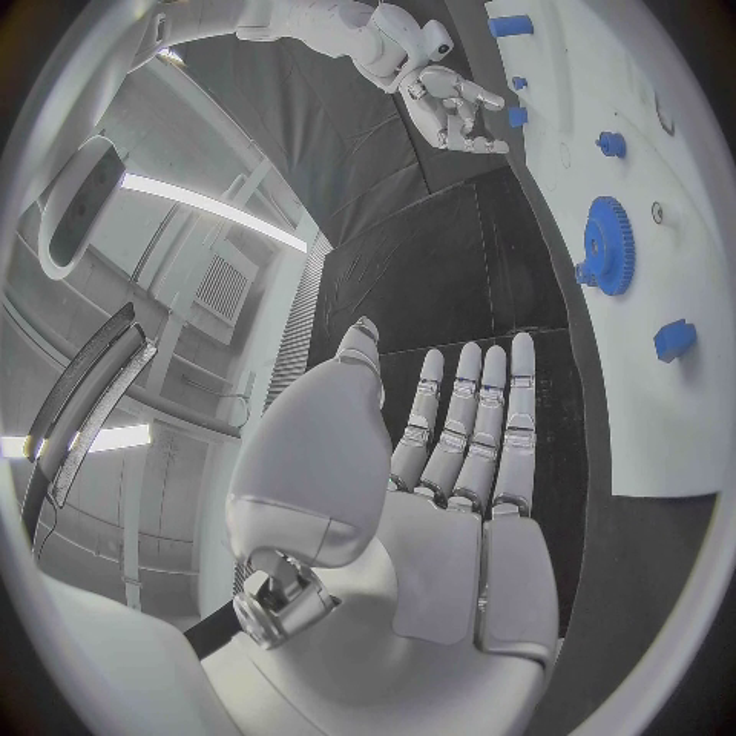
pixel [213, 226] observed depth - 1681 millimeters
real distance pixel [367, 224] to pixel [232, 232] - 1797 millimeters
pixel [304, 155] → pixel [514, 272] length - 1260 millimeters
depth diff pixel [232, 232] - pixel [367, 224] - 599 millimeters
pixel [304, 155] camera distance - 984 millimeters
